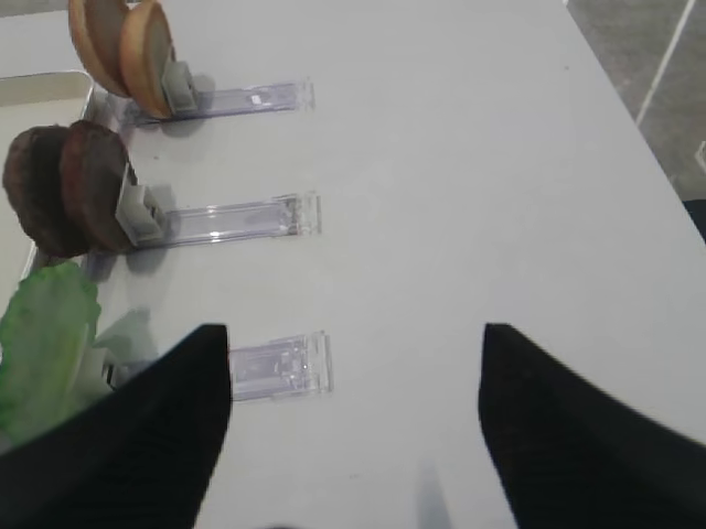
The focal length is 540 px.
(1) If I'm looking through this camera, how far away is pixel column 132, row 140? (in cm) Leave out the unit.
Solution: 48.4
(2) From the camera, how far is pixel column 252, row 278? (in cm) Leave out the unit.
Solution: 38.7
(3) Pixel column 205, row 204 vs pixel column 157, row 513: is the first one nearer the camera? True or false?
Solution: False
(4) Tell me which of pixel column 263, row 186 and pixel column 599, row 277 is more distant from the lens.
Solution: pixel column 263, row 186
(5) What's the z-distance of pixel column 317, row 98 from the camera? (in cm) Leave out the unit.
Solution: 50.4
